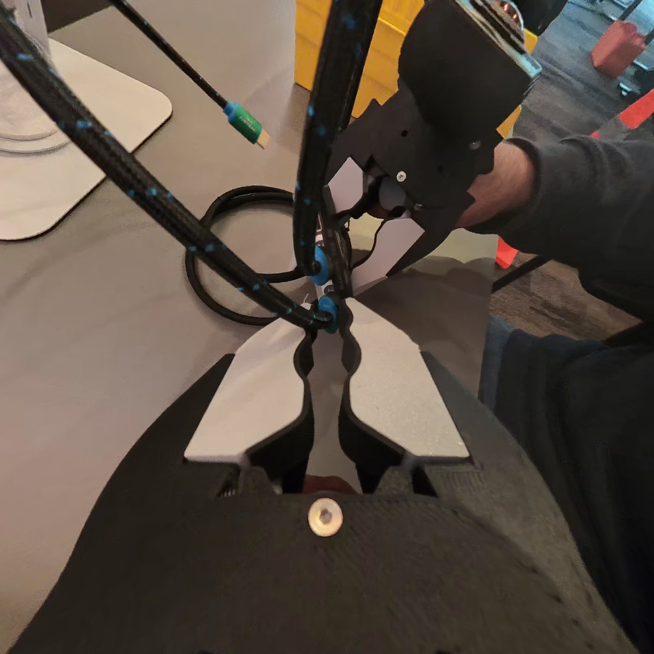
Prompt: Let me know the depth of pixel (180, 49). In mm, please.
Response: About 344mm from the camera.

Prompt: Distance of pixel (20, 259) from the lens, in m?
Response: 0.212m.

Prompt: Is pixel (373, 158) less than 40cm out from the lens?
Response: Yes.

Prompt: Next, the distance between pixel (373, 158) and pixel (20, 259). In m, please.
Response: About 0.276m apart.

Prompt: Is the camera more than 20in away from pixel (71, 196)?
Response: No.

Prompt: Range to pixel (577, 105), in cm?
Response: 244.4cm.

